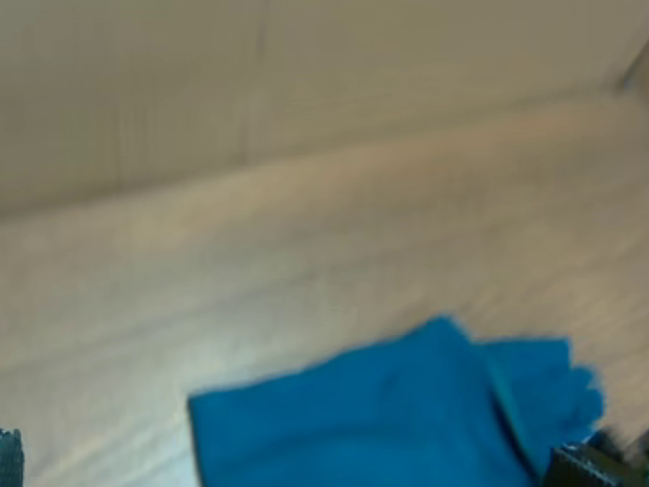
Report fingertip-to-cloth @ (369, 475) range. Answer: around 42.3 centimeters
